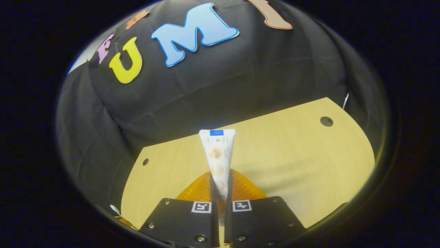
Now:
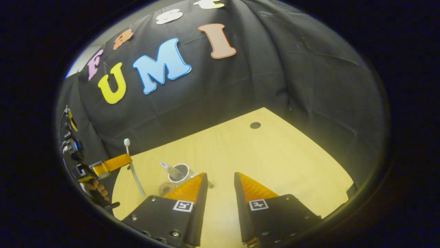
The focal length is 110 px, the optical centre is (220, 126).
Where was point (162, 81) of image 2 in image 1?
[193, 48]
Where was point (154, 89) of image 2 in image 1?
[181, 59]
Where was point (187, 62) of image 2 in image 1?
[231, 25]
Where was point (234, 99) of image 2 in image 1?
[295, 81]
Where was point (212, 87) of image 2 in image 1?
[269, 60]
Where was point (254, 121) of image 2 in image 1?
[324, 115]
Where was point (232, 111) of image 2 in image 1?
[290, 96]
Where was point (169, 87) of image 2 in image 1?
[204, 55]
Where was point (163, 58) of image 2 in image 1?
[194, 22]
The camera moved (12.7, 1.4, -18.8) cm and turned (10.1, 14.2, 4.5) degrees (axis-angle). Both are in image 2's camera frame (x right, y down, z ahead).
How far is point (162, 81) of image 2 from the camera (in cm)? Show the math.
In image 1: (193, 48)
Lens distortion: too large to triangulate
Depth: about 53.6 cm
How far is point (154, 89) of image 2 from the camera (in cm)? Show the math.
In image 1: (181, 59)
Lens distortion: too large to triangulate
Depth: about 54.9 cm
